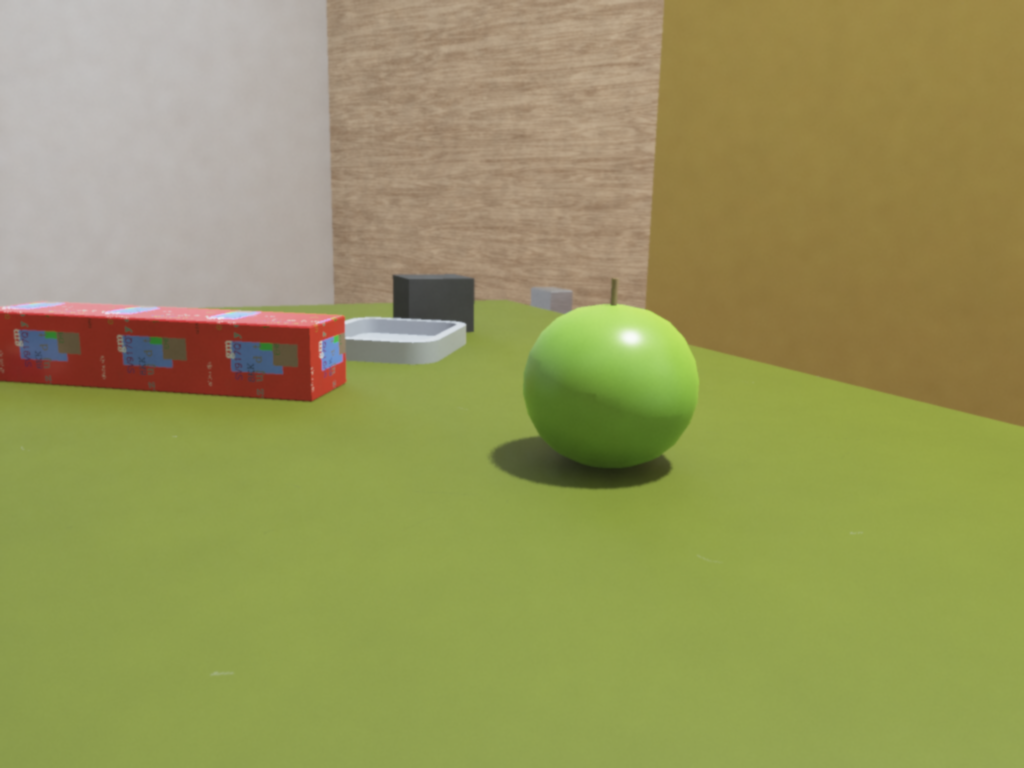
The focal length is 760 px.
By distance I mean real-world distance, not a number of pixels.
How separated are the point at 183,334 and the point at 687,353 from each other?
0.250 metres

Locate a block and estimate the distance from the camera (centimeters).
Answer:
(434, 298), 59.3 centimeters

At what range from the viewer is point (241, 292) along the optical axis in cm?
322.1

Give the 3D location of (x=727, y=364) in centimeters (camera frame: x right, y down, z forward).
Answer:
(14.2, -1.3, 49.9)

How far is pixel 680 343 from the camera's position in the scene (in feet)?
0.880

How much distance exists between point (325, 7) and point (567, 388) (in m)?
3.680

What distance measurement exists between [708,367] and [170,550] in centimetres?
36.1

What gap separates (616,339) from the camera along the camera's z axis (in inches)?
10.16

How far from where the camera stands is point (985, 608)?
0.186 meters

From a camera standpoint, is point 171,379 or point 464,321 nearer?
point 171,379

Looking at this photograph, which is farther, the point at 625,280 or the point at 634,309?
the point at 625,280

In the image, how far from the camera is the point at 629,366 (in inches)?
10.01

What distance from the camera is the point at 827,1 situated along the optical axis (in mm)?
681

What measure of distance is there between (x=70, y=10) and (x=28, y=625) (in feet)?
9.754

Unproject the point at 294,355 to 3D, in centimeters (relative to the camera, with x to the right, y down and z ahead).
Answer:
(-10.6, -1.4, 36.9)

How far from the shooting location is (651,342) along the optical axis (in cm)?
25.9

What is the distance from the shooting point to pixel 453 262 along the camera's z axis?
329.3 cm
